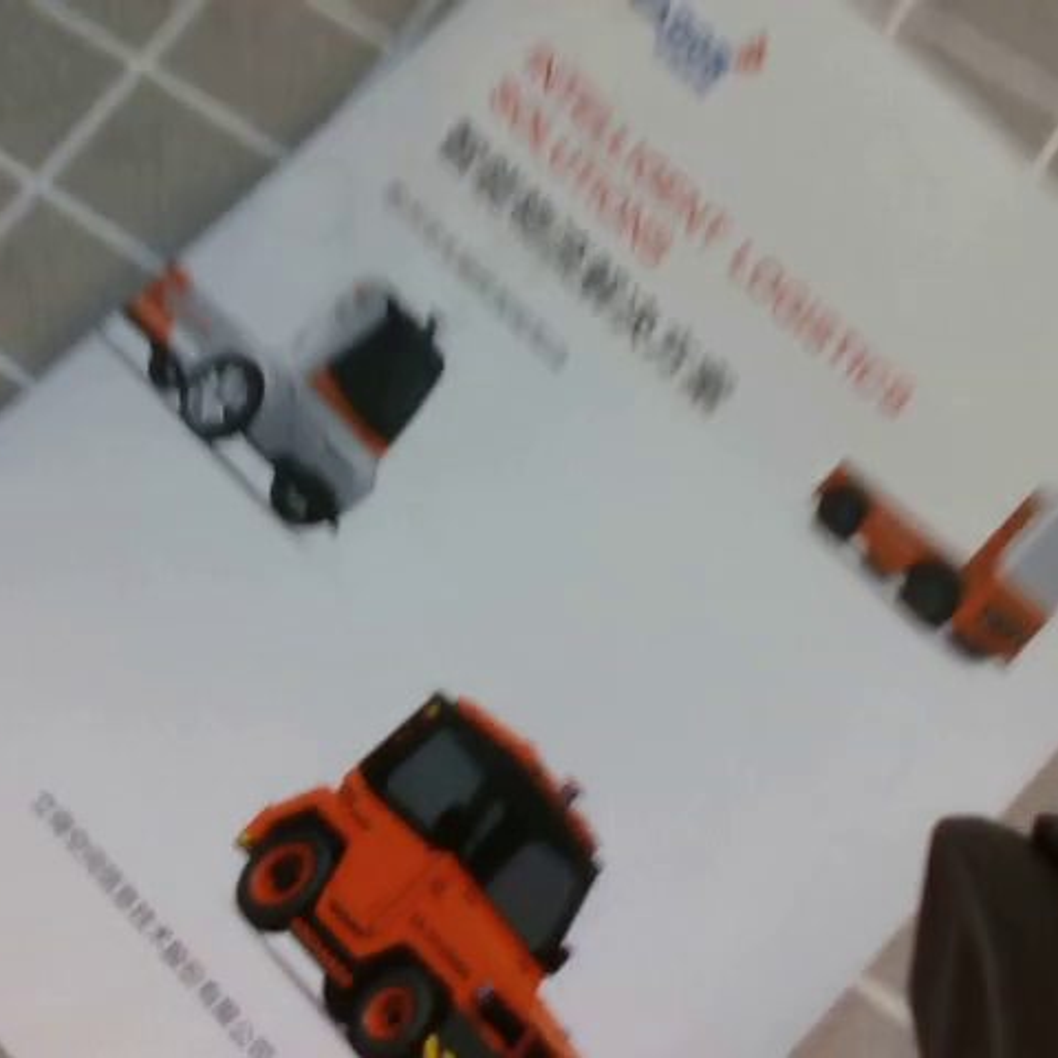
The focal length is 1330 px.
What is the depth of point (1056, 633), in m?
0.285
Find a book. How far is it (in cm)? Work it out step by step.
Location: (583, 574)
Opposite edges: (210, 234), (865, 965)
Apparent size = sqrt((865 - 210)^2 + (965 - 234)^2) = 982 px
Physical size ≈ 21.2 cm
Depth = focal length * physical size / apparent size = 1330 * 21.2 / 982 = 28.7 cm
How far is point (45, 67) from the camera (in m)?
0.325
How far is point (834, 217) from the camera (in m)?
0.310
